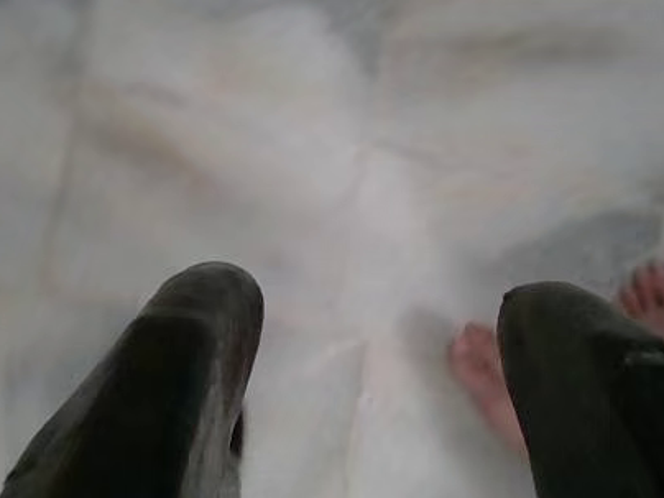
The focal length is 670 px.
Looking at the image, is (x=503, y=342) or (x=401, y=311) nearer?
(x=503, y=342)

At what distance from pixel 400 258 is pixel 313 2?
10.63 inches

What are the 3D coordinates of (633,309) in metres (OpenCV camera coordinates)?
(0.302, 0.061, 0.667)

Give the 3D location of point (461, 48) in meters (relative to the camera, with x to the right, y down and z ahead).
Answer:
(0.131, -0.204, 0.679)

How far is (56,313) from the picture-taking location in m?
0.626

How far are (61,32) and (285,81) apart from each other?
220mm

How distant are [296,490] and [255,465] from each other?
1.85 inches

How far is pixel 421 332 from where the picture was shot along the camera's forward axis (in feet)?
2.163

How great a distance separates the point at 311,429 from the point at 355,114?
12.37 inches

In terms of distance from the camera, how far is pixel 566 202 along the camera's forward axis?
684 mm

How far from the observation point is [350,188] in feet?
2.165

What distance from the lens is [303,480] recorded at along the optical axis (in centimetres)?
64.0

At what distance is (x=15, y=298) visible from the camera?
2.045 feet

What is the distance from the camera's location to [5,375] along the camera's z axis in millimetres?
620

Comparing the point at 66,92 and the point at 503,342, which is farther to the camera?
the point at 66,92

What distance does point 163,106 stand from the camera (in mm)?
644

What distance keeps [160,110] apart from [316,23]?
0.177 m

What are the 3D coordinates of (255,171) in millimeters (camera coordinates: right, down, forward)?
(-75, -76, 651)

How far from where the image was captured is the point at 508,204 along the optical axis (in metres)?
0.675

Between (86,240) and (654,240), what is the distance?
578 mm

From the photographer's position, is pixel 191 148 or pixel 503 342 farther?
pixel 191 148
